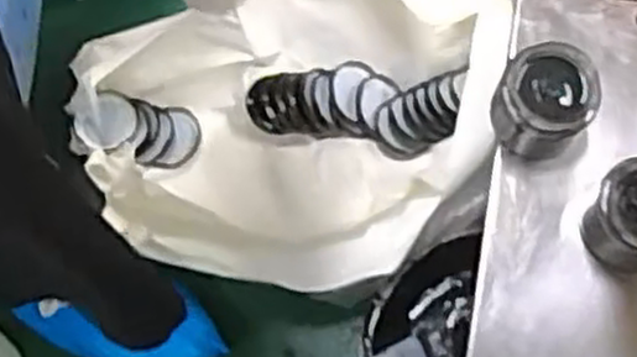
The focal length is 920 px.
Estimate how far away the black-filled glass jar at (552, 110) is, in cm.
64.5
